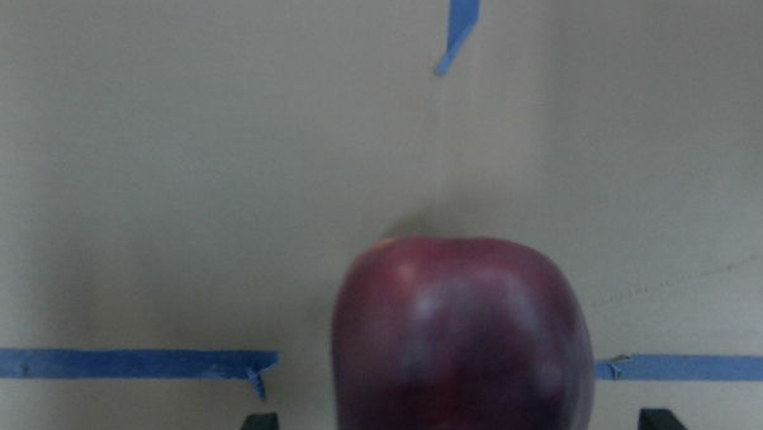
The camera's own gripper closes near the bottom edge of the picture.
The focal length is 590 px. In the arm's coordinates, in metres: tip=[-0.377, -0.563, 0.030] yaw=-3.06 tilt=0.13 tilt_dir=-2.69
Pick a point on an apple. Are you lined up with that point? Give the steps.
Apple: at (463, 377)
Where the gripper would land: (445, 404)
Error right in the image ≈ 0.006 m
Error up in the image ≈ 0.008 m
Image right, in the arm's axes = (cos(yaw), sin(yaw)) = (cos(-3.06), sin(-3.06)) = (-0.997, -0.082)
Image up, in the arm's axes = (-sin(yaw), cos(yaw)) = (0.082, -0.997)
Move = error right × image right + error up × image up = 0.006 × (-0.997, -0.082) + 0.008 × (0.082, -0.997) = (-0.005, -0.008) m
Goal = tip + move = (-0.377, -0.563) + (-0.005, -0.008) = (-0.382, -0.571) m
Distance to move = √((-0.005)² + (-0.008)²) = 0.009 m
Lined up (within 0.02 m)? 0.009 < 0.02, so yes
